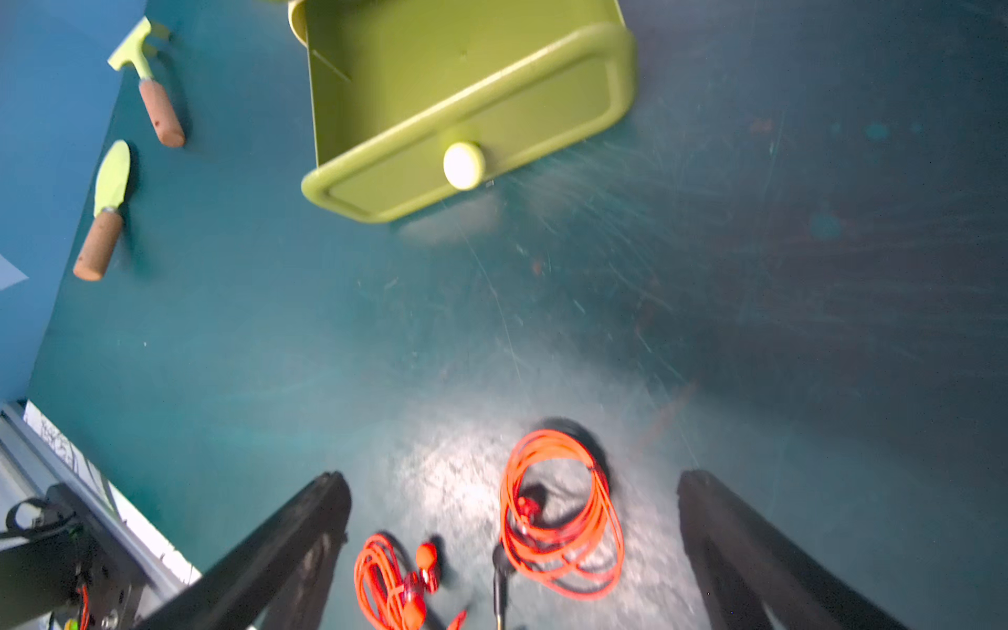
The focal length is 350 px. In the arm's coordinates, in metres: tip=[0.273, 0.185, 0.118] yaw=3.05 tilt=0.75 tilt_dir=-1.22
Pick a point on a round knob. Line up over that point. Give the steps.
Round knob: at (463, 156)
Going straight down, the gripper lands at: (577, 440)
Offset right in the picture ≈ -0.049 m
Offset up in the picture ≈ 0.144 m
Picture right, in the arm's axes = (cos(yaw), sin(yaw)) = (cos(3.05), sin(3.05)) = (-0.996, 0.091)
Picture up, in the arm's axes = (-sin(yaw), cos(yaw)) = (-0.091, -0.996)
Move = offset right · picture right + offset up · picture up = -0.049 · (-0.996, 0.091) + 0.144 · (-0.091, -0.996) = (0.036, -0.148) m
New position = tip + move = (0.273, 0.185) + (0.036, -0.148) = (0.309, 0.037) m
Distance to move = √(0.036² + (-0.148)²) = 0.152 m
Lined up to begin with (within 0.02 m)? 0.152 ≥ 0.02, so no
